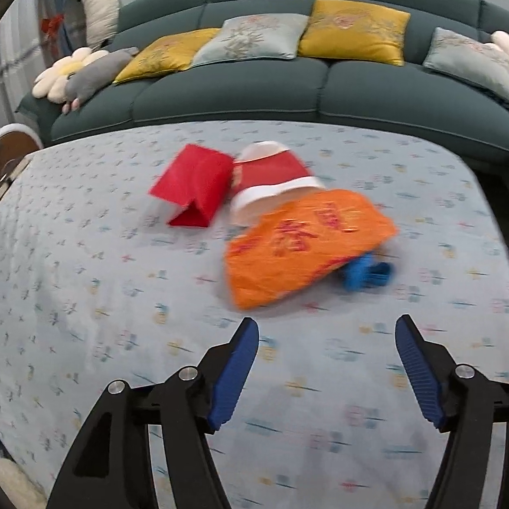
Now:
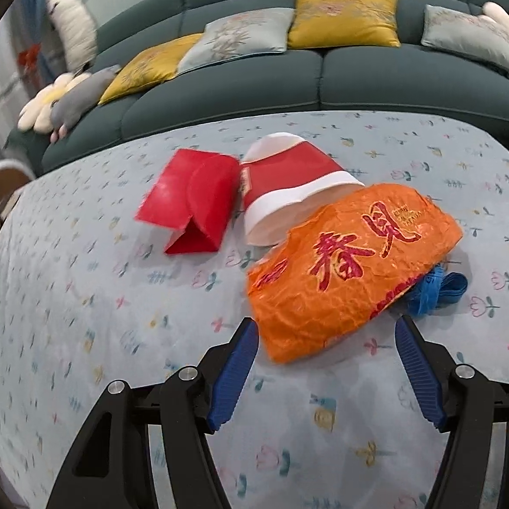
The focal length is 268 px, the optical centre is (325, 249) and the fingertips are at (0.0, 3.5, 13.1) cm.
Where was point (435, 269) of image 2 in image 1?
[366, 255]
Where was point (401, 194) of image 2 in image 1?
[352, 198]
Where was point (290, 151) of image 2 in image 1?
[274, 157]
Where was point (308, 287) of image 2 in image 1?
[268, 255]
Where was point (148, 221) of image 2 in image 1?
[159, 198]
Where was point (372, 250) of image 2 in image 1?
[318, 235]
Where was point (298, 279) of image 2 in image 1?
[262, 249]
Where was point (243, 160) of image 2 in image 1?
[238, 160]
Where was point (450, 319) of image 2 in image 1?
[377, 297]
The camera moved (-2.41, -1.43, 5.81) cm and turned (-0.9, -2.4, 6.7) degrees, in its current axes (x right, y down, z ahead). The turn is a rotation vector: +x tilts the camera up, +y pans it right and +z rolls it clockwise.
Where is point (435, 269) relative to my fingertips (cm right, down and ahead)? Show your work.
Same point in image 1: (366, 255)
Lens distortion: too large to triangulate
Estimated depth ≈ 14.7 cm
Right of the camera ≈ 6.4 cm
Down from the camera ≈ 1.1 cm
From the fingertips = (right, down, depth) - fingertips = (6.4, 1.1, 14.7) - (0.0, 3.5, 13.1) = (6.4, -2.4, 1.6) cm
Is that point where the fingertips would close? no
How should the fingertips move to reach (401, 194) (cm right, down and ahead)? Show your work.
Same point in image 1: (352, 198)
Lens distortion: too large to triangulate
Estimated depth ≈ 17.0 cm
Right of the camera ≈ 5.1 cm
Down from the camera ≈ -3.7 cm
From the fingertips = (right, down, depth) - fingertips = (5.1, -3.7, 17.0) - (0.0, 3.5, 13.1) = (5.1, -7.2, 3.9) cm
Is that point where the fingertips would close? no
